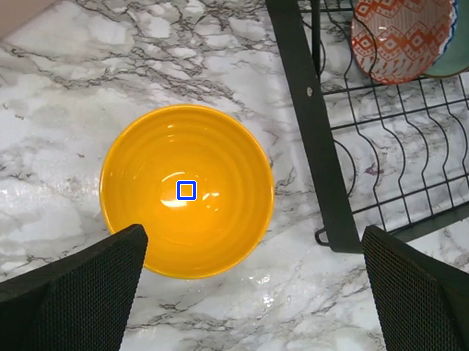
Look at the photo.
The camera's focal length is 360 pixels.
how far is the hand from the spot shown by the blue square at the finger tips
Estimated at 17 cm.
